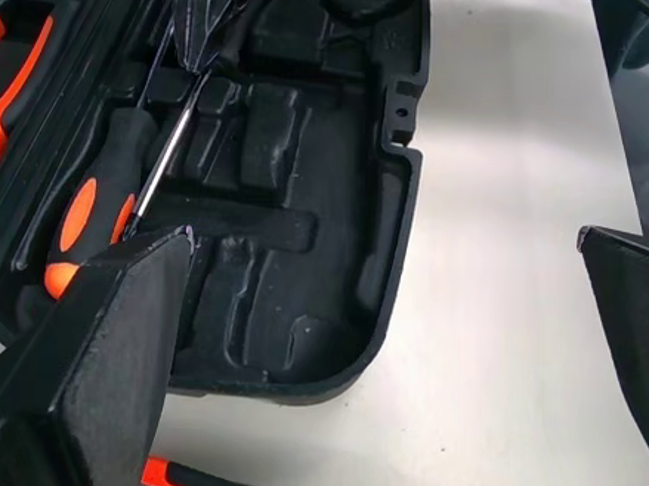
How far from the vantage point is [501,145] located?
0.266 meters

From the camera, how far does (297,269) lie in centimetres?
21.9

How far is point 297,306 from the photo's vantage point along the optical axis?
0.212 metres

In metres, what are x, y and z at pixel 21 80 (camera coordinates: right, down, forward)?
(-0.127, -0.068, 0.244)

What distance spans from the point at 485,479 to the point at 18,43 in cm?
26.2

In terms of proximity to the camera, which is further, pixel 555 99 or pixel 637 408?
pixel 555 99

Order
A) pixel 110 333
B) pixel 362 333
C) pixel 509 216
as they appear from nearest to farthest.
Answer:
pixel 110 333 < pixel 362 333 < pixel 509 216

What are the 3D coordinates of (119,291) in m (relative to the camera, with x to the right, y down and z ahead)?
(-0.025, 0.006, 0.073)

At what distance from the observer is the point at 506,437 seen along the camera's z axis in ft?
0.678

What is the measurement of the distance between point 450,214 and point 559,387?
80 millimetres

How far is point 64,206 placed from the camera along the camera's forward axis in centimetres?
22.0

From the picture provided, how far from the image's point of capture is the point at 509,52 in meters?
0.295

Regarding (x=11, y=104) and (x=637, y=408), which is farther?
(x=11, y=104)

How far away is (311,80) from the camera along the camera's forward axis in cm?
26.7

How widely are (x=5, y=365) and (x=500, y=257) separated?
8.07 inches

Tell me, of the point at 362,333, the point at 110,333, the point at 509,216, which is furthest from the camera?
the point at 509,216

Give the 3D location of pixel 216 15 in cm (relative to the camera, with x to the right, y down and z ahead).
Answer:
(-4.4, -9.3, 23.6)

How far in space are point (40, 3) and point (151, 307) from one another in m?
0.246

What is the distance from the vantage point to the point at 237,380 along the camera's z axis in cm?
18.9

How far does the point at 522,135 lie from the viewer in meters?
0.270

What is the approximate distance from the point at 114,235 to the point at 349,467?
0.115m

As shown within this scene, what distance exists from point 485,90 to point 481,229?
0.079m
